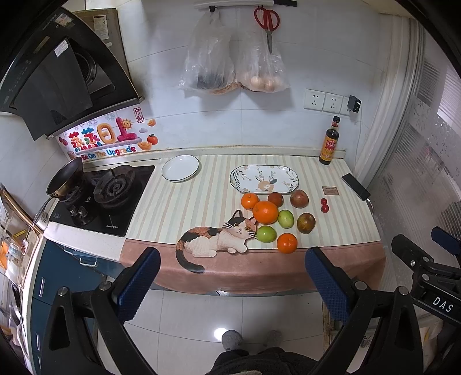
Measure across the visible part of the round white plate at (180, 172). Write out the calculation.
True size ≈ 18.2 cm
Edges: (162, 175), (200, 161)
Size in pixels = √((200 - 162)² + (175 - 161)²) = 40 px
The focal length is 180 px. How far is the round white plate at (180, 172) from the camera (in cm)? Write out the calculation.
Distance = focal length × true size / size in pixels = 180 × 18.2 / 40 = 81.9 cm
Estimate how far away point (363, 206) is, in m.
0.594
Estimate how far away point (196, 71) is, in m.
0.436
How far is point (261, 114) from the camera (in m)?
0.673
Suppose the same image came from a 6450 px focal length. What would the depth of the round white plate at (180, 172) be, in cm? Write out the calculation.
Distance = focal length × true size / size in pixels = 6450 × 18.2 / 40 = 2934.8 cm
